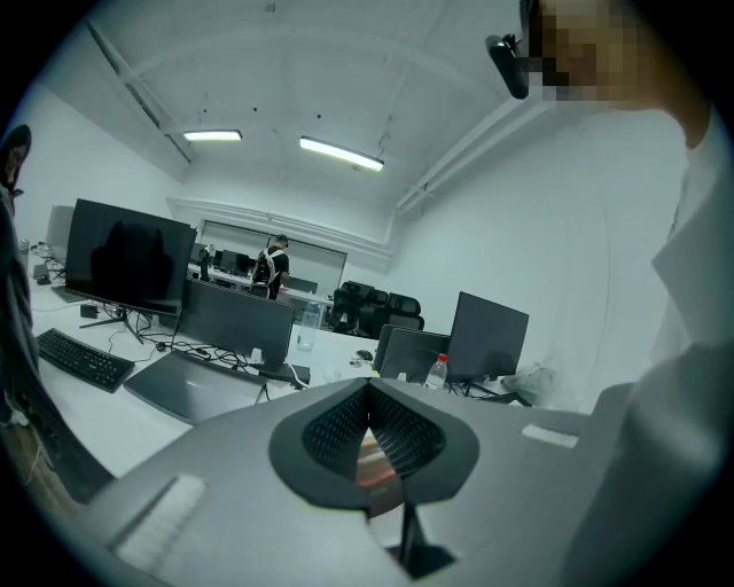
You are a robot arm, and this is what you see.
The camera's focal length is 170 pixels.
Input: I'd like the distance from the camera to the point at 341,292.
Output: 283 centimetres
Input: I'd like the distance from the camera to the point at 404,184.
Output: 301 centimetres
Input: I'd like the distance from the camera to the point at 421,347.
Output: 73 centimetres
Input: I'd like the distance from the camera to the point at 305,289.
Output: 347 centimetres
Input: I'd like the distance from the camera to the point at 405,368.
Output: 72 centimetres
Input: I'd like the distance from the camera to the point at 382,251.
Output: 363 centimetres
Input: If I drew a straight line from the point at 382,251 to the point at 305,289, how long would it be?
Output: 180 centimetres
